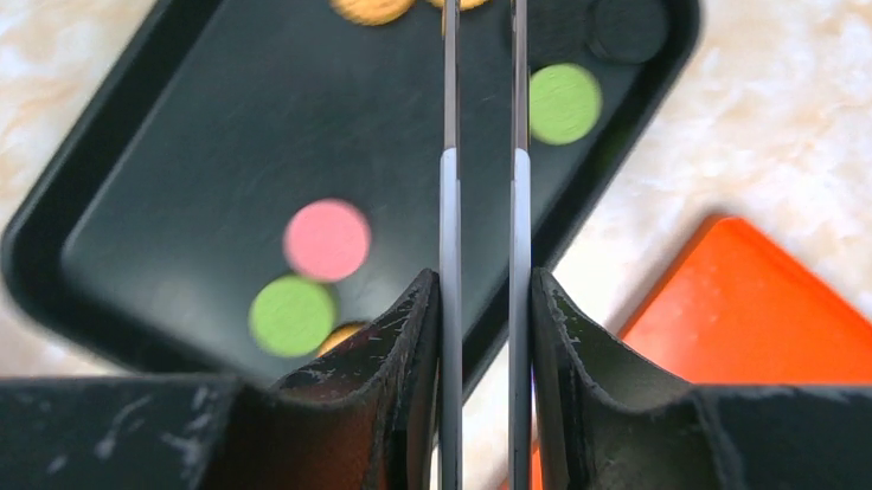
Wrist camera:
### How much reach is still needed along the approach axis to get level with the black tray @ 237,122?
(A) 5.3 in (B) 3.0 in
A

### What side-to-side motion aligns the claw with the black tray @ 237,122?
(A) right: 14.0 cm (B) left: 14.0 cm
B

